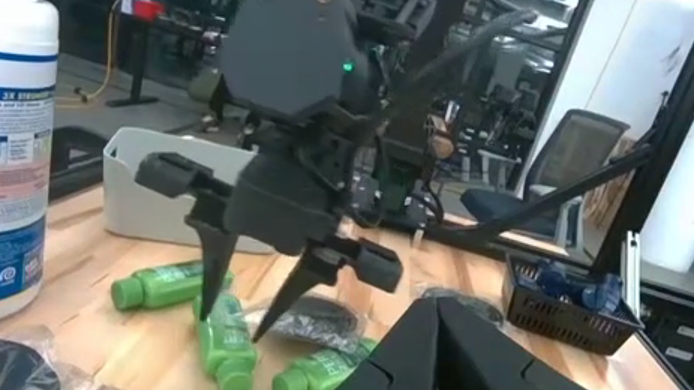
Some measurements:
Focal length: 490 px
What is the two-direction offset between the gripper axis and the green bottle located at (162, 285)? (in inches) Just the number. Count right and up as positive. [-7.9, -4.9]
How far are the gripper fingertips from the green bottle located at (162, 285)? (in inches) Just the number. 13.8
